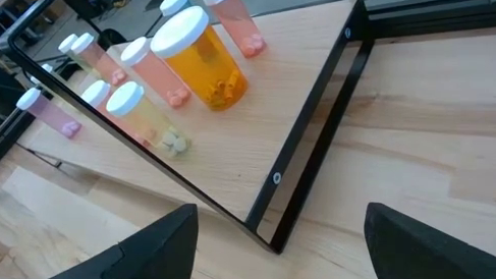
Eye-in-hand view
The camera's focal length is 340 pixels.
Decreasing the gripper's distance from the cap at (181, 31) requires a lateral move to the left.
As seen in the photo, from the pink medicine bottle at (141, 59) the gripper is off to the right.
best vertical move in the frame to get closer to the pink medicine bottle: up
